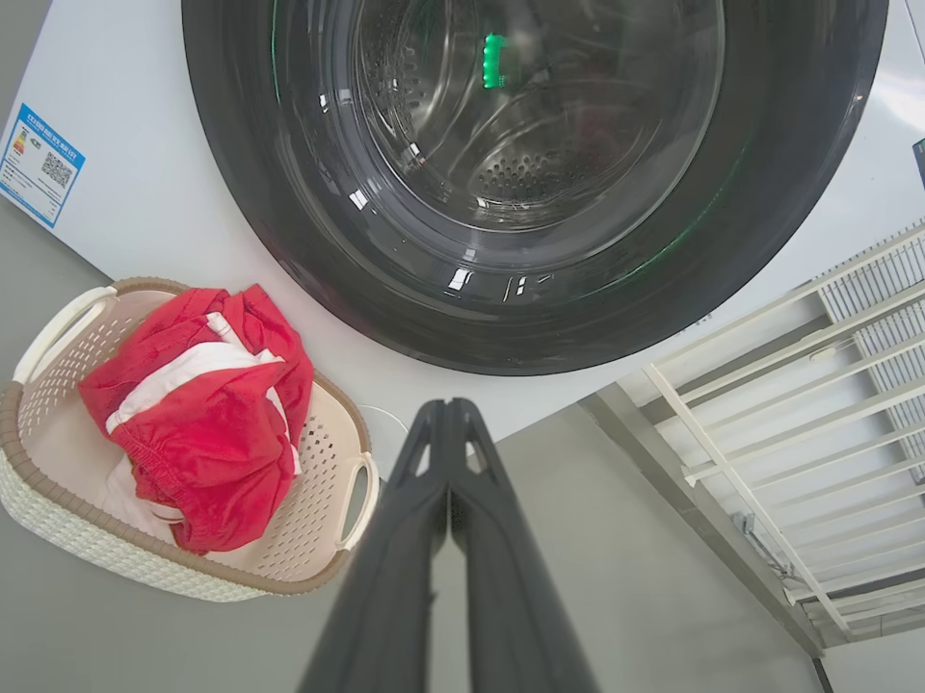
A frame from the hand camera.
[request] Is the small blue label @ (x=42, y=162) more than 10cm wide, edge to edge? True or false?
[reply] false
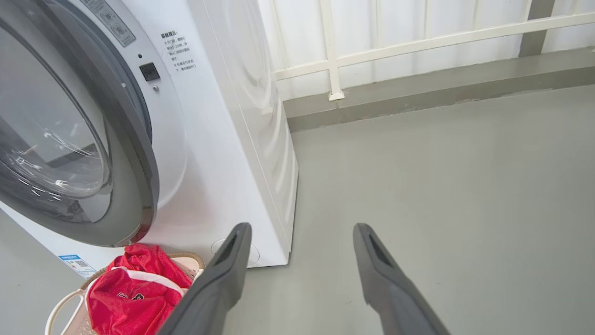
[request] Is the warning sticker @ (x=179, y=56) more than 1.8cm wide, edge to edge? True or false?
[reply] true
